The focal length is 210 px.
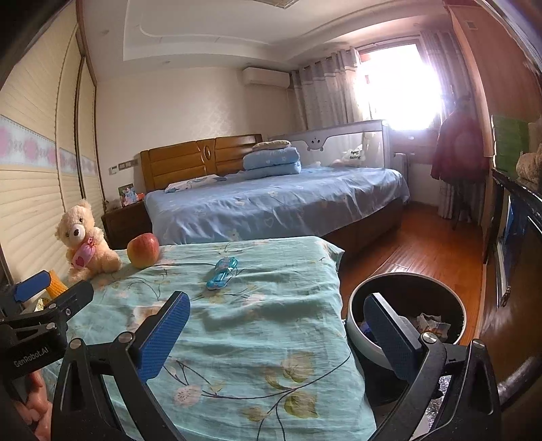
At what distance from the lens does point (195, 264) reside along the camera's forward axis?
0.434 metres

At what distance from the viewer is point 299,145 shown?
7.780ft

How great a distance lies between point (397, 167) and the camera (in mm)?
1753

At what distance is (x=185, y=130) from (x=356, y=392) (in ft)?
9.381

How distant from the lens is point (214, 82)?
7.571 feet

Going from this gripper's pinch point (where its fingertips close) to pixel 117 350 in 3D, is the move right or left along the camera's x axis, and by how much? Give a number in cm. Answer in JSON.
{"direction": "left", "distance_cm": 6.2}

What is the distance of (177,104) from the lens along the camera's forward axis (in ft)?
6.965

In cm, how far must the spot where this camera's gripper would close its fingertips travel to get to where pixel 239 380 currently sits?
12.7

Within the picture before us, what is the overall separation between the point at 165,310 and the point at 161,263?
1.432 feet

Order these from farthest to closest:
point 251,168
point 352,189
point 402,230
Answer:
point 251,168 → point 402,230 → point 352,189

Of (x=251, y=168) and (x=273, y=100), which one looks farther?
(x=273, y=100)

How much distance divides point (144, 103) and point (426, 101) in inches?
132.94

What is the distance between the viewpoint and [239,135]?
2720mm

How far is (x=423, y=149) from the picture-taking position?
5.835ft

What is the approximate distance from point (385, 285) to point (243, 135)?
9.435ft

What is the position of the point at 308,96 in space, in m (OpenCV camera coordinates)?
(0.523, -2.103, 2.716)

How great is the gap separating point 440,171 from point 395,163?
49.2 cm

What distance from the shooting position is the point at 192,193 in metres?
1.433

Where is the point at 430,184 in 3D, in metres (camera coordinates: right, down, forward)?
(1.765, -0.545, 1.846)

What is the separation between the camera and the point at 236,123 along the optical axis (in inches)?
104.59

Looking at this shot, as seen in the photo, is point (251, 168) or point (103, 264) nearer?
point (103, 264)

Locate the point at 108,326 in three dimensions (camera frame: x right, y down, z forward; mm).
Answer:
(-281, 158, 242)

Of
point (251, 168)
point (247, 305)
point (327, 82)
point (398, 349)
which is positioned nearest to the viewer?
point (398, 349)

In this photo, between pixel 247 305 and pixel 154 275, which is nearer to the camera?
pixel 247 305

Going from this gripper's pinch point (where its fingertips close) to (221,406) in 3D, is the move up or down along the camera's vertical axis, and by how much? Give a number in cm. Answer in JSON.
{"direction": "down", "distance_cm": 12.7}

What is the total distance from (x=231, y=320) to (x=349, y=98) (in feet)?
9.422

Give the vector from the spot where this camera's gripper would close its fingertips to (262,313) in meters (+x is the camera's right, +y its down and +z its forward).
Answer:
(-0.018, 0.072, 0.138)
